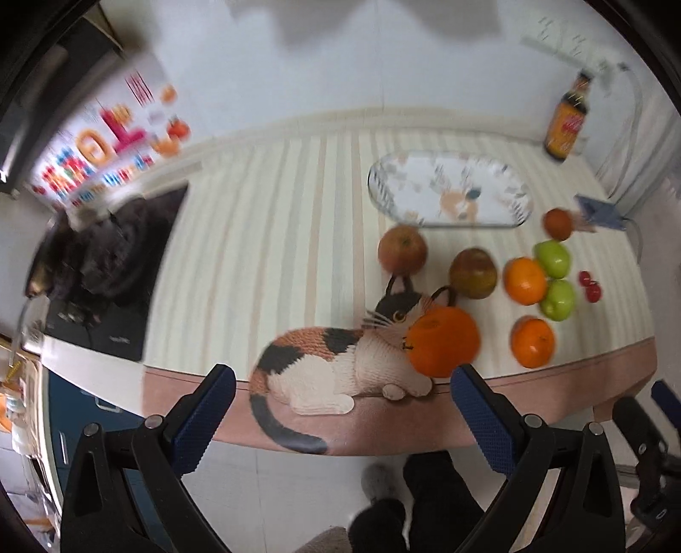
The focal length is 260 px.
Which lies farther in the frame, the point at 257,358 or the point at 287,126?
the point at 287,126

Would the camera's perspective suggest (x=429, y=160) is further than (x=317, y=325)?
Yes

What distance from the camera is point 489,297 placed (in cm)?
31.1

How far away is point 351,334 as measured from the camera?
32.0 cm

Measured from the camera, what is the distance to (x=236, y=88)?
358 mm

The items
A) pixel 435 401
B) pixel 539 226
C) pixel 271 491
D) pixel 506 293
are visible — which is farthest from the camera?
pixel 271 491

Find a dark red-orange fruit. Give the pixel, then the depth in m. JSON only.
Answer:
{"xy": [558, 223], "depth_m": 0.295}

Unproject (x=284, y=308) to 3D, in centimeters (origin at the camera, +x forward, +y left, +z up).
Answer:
(34.5, 7.8, -2.6)

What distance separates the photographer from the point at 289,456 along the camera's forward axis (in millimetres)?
927

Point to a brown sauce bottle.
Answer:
(568,123)

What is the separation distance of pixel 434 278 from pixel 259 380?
0.870ft

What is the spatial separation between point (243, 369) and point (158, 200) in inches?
18.70

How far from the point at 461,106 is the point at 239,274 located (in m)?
0.529

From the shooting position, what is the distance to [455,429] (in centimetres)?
25.7

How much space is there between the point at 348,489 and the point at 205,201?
3.679 feet

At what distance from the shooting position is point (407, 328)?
31.3 centimetres

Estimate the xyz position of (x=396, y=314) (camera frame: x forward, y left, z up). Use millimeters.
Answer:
(322, -67, -33)

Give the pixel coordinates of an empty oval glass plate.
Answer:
[425, 179]

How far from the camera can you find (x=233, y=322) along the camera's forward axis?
34.7 centimetres

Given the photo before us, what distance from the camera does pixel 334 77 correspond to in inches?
14.09
